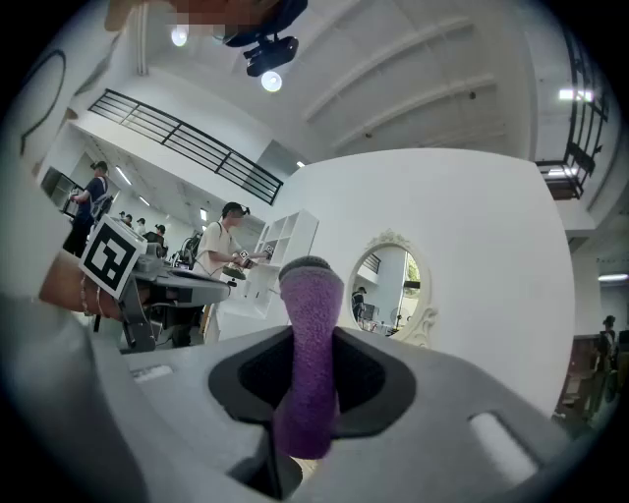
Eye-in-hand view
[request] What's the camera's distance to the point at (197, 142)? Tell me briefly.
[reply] In camera coordinates, the point at (197, 142) has a depth of 251.8 centimeters.
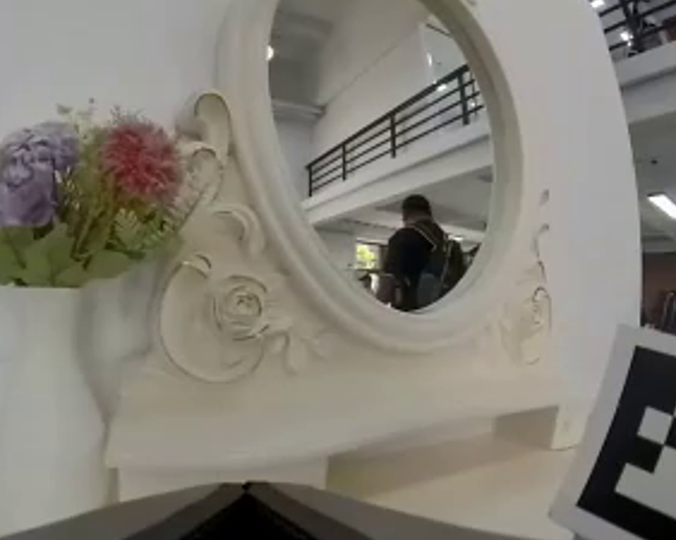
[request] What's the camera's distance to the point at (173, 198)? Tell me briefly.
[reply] In camera coordinates, the point at (173, 198) has a depth of 23.2 centimeters.
